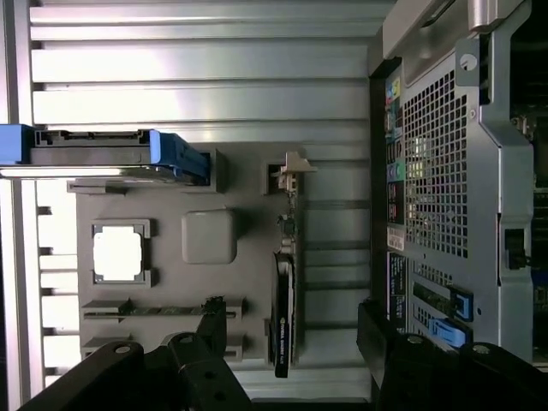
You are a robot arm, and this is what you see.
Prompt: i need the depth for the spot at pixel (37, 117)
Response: Approximately 32.5 cm.

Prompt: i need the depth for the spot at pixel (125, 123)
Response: Approximately 32.7 cm.

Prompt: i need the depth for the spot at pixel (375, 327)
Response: Approximately 12.2 cm.

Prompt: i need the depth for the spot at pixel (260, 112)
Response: Approximately 32.5 cm.

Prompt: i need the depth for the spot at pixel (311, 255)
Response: Approximately 33.0 cm.

